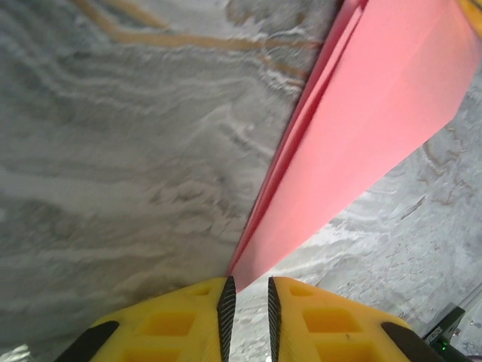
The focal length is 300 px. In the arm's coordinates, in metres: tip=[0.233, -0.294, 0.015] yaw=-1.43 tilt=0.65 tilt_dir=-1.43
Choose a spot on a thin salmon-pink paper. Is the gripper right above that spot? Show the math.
Thin salmon-pink paper: pixel (397, 63)
Spot straight below the gripper: (241, 285)
Gap right in the image ≈ 0.065 m
Gap up in the image ≈ 0.065 m
Image right, in the arm's axes = (cos(yaw), sin(yaw)) = (cos(-1.43), sin(-1.43)) = (0.140, -0.990)
Image up, in the arm's axes = (-sin(yaw), cos(yaw)) = (0.990, 0.140)
Move = gap right × image right + gap up × image up = 0.065 × (0.140, -0.990) + 0.065 × (0.990, 0.140) = (0.073, -0.055) m
Goal = tip + move = (0.233, -0.294) + (0.073, -0.055) = (0.306, -0.349) m
Length of the move = √(0.073² + (-0.055)²) = 0.091 m
Lined up (within 0.02 m)? 0.091 ≥ 0.02, so no
